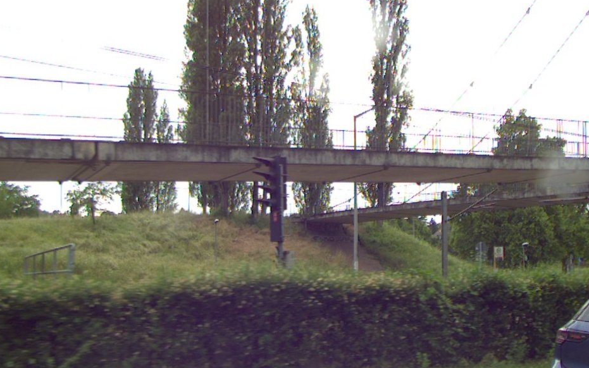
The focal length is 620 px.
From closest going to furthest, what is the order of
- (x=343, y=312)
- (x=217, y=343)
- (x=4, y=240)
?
(x=217, y=343) → (x=343, y=312) → (x=4, y=240)

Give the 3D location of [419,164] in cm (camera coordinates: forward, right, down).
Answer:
(1783, 351, -51)

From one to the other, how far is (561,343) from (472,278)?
477 cm

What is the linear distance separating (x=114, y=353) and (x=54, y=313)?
821 millimetres

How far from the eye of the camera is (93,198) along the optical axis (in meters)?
46.7

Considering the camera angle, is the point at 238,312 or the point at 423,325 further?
the point at 423,325

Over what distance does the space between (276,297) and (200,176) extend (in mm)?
10526

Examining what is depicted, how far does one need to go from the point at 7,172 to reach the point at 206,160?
4555mm

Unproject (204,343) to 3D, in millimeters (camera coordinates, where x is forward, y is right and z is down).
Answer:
(6890, -1024, 1727)

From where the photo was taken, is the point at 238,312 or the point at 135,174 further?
the point at 135,174

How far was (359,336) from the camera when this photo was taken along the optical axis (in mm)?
7901

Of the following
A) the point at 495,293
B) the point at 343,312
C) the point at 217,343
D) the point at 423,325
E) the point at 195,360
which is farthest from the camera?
the point at 495,293

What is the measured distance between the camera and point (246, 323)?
6.94m

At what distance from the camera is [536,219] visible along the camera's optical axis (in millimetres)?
54810

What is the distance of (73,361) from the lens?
602 cm

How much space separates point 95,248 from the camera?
4041cm

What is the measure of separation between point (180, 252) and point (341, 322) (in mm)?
35462

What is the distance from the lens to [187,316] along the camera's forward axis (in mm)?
6651

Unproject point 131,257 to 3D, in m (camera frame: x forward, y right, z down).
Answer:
(39.39, -10.45, 4.51)

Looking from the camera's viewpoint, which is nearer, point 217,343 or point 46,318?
point 46,318

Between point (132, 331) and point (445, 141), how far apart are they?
522 inches

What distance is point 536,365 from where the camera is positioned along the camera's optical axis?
4.28m

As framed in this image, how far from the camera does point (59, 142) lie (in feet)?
41.4
